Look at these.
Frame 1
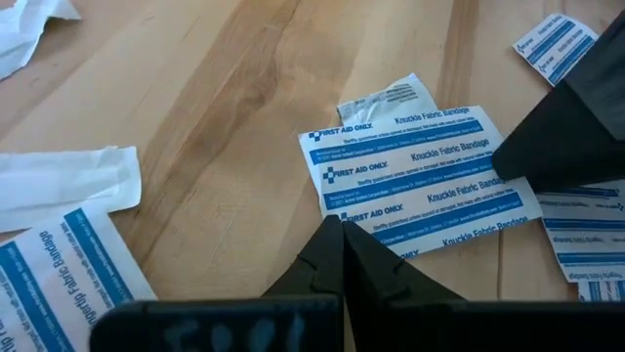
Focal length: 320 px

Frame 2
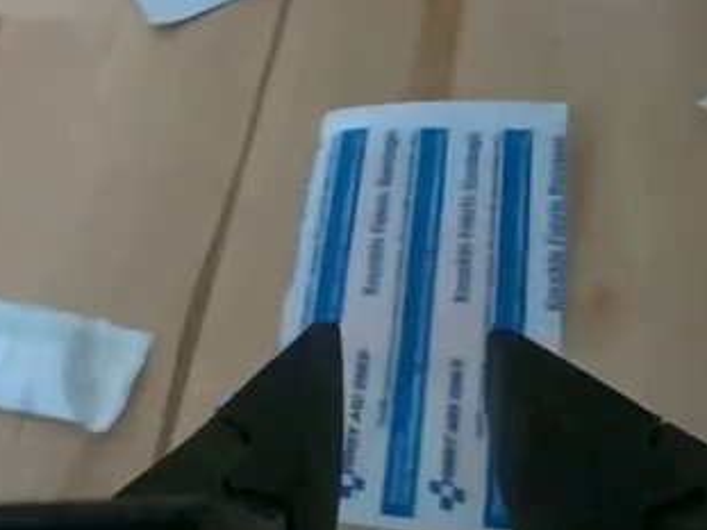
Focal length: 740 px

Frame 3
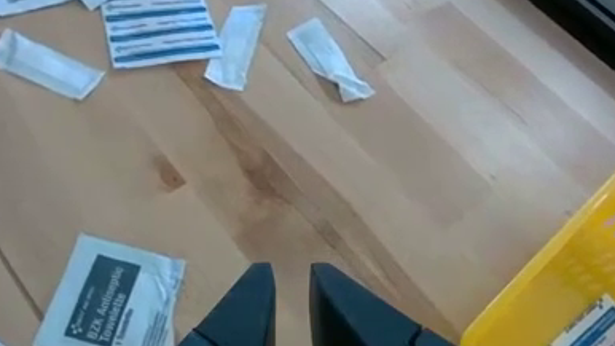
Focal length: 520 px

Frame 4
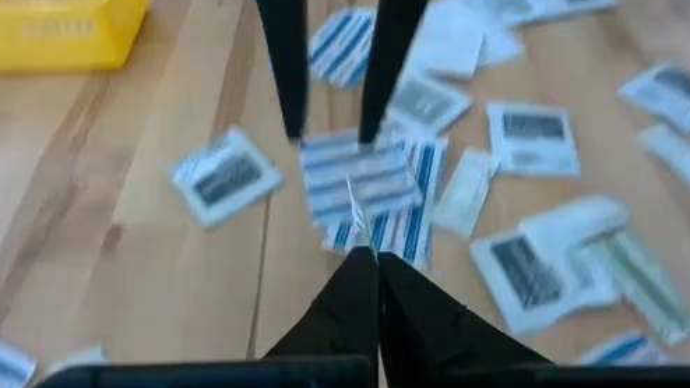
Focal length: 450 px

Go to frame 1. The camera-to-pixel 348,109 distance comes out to 12.9 cm.
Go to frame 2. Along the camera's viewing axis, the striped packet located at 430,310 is 14.6 cm out.
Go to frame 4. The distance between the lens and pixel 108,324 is 20.8 cm.
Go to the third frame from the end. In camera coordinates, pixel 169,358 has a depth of 14.7 cm.
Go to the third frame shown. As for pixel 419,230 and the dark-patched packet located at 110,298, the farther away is pixel 419,230.
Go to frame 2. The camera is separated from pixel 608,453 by 6.9 cm.
